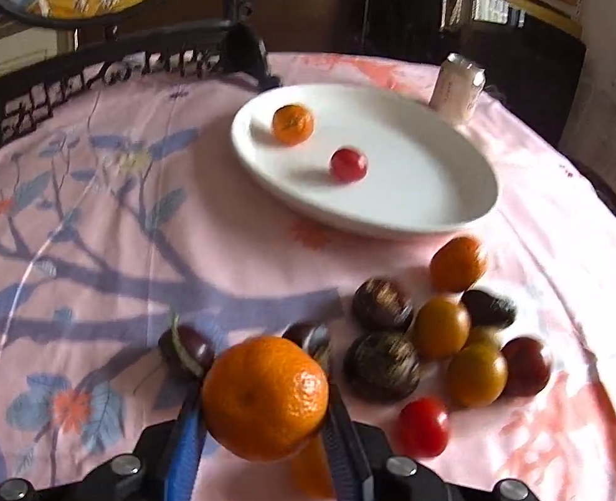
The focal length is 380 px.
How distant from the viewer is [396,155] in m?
0.385

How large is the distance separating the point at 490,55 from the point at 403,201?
205.6 centimetres

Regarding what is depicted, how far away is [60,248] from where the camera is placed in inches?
9.65

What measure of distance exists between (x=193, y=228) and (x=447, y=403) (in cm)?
20.8

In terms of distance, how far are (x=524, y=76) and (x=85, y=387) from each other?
177.3 centimetres

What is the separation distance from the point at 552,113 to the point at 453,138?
4.219 ft

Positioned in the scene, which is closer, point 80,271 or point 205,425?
point 205,425

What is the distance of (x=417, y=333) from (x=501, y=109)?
1.771ft

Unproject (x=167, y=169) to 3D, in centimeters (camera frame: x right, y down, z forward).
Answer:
(-12.0, -7.3, 31.2)

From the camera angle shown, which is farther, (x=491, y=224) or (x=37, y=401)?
(x=491, y=224)

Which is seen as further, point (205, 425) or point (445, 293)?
point (445, 293)

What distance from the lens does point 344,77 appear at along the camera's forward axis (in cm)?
55.1

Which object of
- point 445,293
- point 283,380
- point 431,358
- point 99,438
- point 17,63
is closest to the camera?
point 283,380

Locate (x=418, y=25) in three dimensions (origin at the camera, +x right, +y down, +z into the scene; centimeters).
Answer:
(80.8, -158.8, 228.5)

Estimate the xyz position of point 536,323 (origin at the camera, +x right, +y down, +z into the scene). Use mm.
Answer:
(182, 51, 260)

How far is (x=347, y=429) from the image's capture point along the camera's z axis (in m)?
0.093

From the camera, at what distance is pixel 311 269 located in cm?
26.1

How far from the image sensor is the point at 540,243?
33.2cm

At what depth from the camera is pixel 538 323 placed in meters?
0.261

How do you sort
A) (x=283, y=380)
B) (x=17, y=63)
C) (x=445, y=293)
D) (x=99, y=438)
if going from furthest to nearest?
(x=17, y=63) > (x=445, y=293) > (x=99, y=438) > (x=283, y=380)

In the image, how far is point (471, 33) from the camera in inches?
81.51

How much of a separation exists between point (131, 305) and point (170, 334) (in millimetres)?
53

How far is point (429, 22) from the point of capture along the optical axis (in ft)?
7.260
